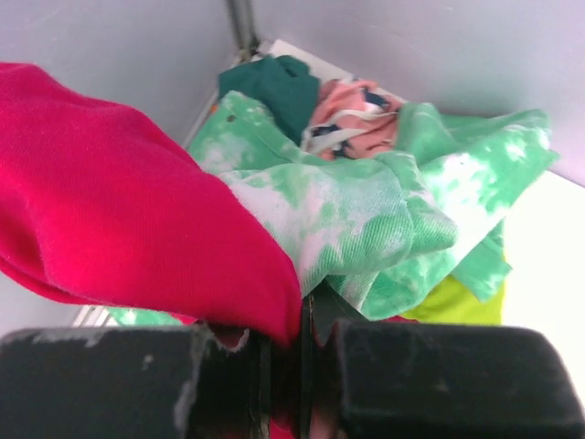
Prompt: Distance from point (483, 316) to point (320, 144)? In centimetres, please. Digits only.
Response: 28.6

Prompt: Depth estimate for point (527, 275), please. In centimetres, please. Digits only.
Response: 48.2

Prompt: Point (203, 96) to point (259, 165), how far? In centimetres, please. Digits only.
Response: 24.1

Prompt: So how far away from us is point (259, 165) in this picture? In centimetres, please. Digits only.
Response: 36.3

Prompt: Which of point (203, 96) and point (320, 144) is at the front, depth-wise?
Response: point (320, 144)

